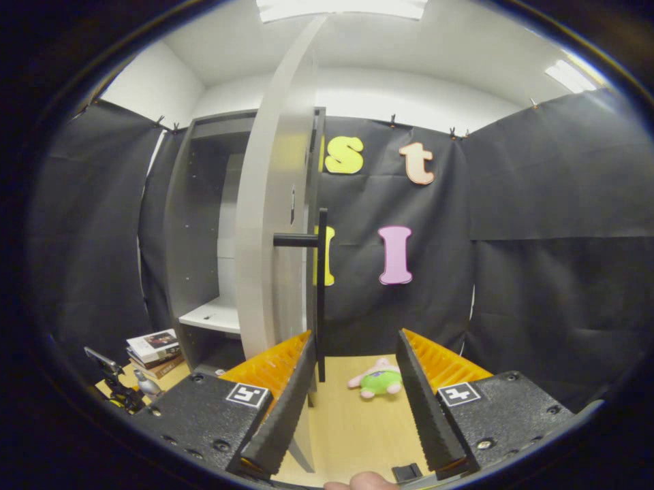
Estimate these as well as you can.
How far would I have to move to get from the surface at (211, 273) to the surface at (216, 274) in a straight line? 3.8 cm
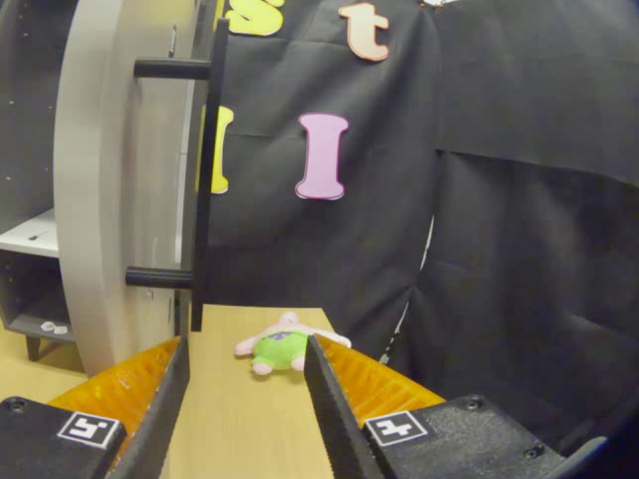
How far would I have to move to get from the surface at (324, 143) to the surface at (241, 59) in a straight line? 40.8 cm
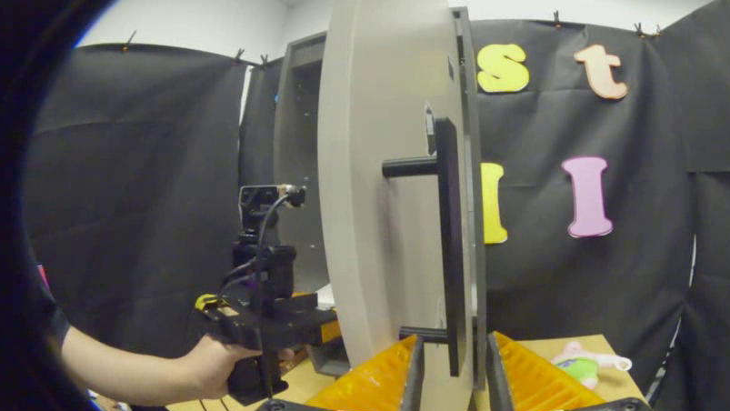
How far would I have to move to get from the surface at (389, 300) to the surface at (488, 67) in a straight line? 113.7 cm
